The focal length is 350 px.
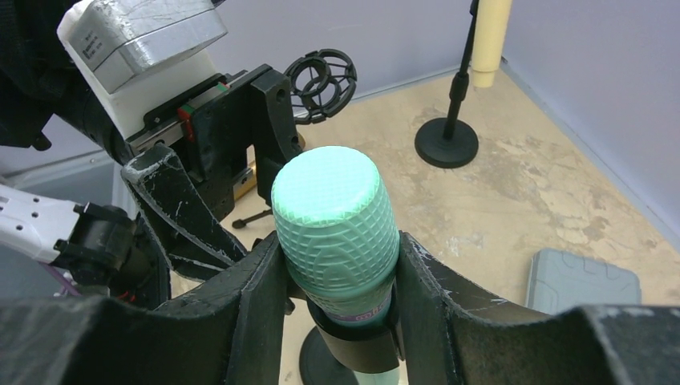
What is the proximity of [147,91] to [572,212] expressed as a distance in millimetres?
577

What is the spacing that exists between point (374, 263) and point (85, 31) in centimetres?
13.3

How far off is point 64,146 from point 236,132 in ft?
2.123

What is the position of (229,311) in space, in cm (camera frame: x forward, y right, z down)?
(7.1, -2.4, 2.3)

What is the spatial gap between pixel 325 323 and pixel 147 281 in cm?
45.3

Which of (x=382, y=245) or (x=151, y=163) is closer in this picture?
(x=382, y=245)

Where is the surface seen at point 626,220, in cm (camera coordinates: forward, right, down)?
(51.3, 41.8, 3.5)

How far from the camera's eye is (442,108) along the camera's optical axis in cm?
67.0

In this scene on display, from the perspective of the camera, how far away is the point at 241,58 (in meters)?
0.615

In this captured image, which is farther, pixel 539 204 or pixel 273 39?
pixel 273 39

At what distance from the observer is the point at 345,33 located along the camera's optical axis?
25.30 inches

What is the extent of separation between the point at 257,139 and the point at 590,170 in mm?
576

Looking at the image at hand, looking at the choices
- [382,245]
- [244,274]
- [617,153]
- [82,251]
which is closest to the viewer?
[244,274]

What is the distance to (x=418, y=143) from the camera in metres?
0.610

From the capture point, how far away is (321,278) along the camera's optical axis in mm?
115

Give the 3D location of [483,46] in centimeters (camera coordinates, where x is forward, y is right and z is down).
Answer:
(38.4, 15.2, -16.8)

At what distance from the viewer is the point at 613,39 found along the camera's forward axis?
514mm

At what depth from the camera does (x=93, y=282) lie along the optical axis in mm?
427

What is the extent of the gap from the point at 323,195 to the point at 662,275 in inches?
22.62

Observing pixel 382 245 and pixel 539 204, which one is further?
pixel 539 204

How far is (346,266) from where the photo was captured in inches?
4.39

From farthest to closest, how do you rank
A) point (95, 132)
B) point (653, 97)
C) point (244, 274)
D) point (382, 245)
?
point (653, 97) > point (95, 132) > point (382, 245) > point (244, 274)

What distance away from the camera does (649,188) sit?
0.528 meters
